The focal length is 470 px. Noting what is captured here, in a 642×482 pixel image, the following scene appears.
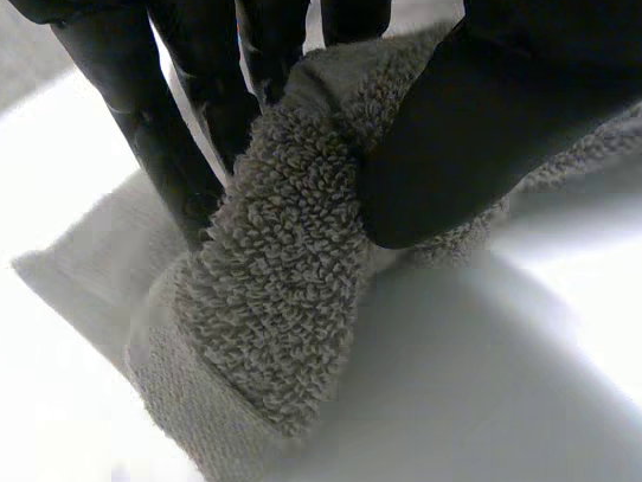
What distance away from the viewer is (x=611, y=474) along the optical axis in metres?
0.203

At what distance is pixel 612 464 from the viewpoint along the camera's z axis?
20.5 centimetres

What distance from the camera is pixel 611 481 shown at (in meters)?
0.201

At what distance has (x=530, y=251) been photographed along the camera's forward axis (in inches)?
10.60

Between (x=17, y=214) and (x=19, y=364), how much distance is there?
17.0cm

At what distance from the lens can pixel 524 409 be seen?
0.747 ft

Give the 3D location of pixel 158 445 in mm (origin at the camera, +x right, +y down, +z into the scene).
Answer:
(-95, 120, 270)

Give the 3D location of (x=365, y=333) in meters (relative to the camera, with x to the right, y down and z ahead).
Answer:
(0.026, 0.055, 0.273)

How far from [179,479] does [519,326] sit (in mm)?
206

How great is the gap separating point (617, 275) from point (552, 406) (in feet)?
0.276

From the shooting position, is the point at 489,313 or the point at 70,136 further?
the point at 70,136

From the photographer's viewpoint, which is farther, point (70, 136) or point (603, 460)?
point (70, 136)

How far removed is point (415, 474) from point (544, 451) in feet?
0.207

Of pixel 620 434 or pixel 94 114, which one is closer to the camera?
pixel 620 434

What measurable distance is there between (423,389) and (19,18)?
60.0cm

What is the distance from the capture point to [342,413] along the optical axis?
25.1 centimetres

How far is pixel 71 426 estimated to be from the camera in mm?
291

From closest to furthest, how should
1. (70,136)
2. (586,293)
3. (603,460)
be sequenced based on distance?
(603,460), (586,293), (70,136)

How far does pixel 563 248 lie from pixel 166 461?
260 mm

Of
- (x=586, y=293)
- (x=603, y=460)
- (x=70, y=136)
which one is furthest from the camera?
(x=70, y=136)

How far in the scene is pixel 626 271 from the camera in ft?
0.817

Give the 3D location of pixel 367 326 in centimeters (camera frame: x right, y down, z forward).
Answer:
(2.8, 5.1, 27.5)

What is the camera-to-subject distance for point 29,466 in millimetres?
282
